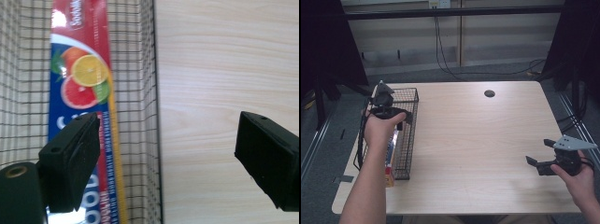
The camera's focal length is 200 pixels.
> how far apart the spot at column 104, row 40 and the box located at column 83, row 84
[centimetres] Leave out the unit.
4.3
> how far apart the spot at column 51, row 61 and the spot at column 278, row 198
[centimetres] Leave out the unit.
17.0
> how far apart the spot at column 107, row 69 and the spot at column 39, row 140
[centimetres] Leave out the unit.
12.9
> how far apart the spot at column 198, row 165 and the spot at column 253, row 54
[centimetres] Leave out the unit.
18.4
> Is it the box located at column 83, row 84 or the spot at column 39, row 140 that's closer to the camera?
box located at column 83, row 84
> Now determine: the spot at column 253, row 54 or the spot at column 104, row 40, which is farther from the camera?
spot at column 253, row 54
